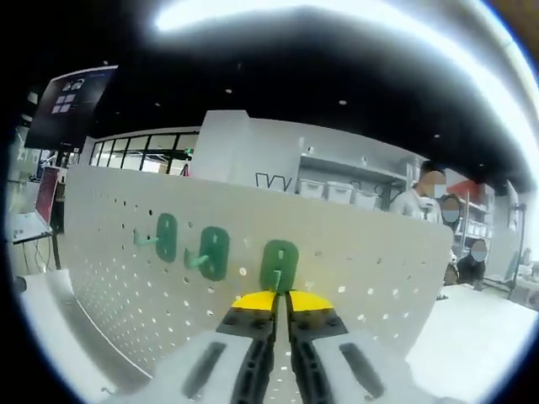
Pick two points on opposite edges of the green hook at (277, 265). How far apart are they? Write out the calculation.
True size ≈ 2.6 cm
Edge pixels: (261, 263), (296, 269)
Apparent size = √((296 − 261)² + (269 − 263)²) = 36 px
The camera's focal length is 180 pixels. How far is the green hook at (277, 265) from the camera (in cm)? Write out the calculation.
Depth = focal length × true size ÷ apparent size = 180 × 2.6 ÷ 36 = 13.0 cm
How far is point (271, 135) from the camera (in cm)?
267.0
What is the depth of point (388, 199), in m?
2.399
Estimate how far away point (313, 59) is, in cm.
146.7
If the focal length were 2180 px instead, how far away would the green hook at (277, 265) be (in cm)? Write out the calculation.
Depth = focal length × true size ÷ apparent size = 2180 × 2.6 ÷ 36 = 157.4 cm
